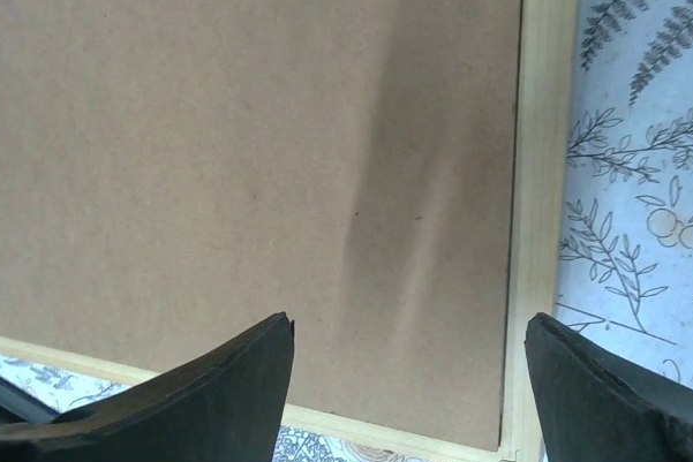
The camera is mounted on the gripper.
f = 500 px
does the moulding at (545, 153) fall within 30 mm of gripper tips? no
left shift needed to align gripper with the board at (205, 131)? yes
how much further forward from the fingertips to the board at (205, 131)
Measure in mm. about 86 mm
